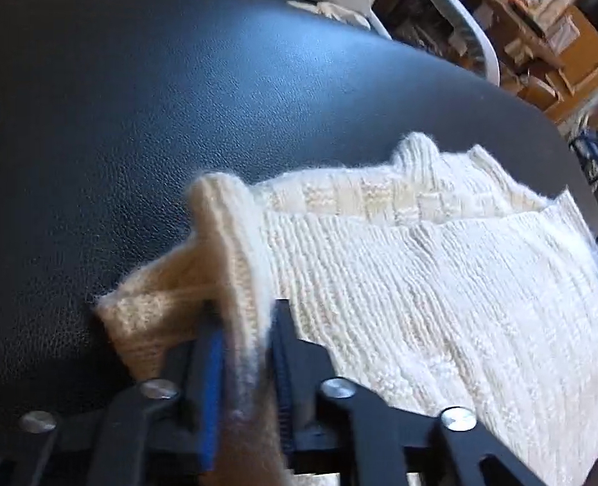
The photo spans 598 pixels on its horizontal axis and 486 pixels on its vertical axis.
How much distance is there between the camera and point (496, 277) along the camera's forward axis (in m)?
0.220

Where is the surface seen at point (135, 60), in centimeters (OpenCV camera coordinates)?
(-8.3, -9.4, 17.6)

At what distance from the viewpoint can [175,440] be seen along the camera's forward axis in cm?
6.6

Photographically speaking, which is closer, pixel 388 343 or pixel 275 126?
pixel 388 343

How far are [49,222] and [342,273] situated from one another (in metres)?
0.121

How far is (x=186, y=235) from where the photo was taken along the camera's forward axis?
0.504ft

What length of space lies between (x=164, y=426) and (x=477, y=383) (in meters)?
0.156

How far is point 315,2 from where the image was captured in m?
0.678

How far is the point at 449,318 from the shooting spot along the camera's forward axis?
0.603 feet

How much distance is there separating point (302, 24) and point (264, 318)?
0.247m

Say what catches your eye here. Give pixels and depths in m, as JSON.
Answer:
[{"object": "cream knitted sweater", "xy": [428, 297], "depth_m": 0.184}, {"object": "black padded table", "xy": [43, 144], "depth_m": 0.135}]

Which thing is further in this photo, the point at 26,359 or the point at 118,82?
the point at 118,82

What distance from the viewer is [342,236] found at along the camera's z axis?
0.595 feet

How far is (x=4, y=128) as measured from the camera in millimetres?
127

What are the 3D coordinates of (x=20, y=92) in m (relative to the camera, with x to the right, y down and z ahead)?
(-0.124, -0.067, 0.136)

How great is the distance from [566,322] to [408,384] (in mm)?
172

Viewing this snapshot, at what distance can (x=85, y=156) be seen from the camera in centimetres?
14.3

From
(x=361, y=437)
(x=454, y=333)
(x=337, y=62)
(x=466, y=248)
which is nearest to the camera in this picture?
(x=361, y=437)
